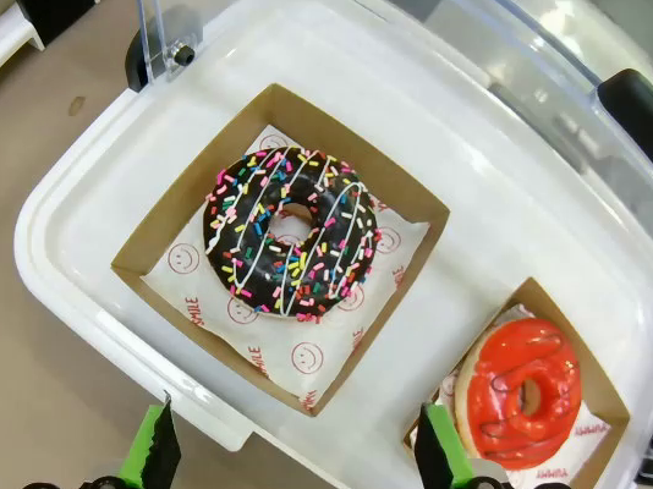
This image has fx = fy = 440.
Starting at the sprinkled donut at column 284, row 279 in the picture, which direction, right or left, leads horizontally to the red donut at column 519, row 389?
A. right
B. left
A. right
Measuring sideways from the red donut at column 519, row 389, which edge of the frame, left or right, could a ruler reach only in the longest distance?
A. left
B. right
A. left
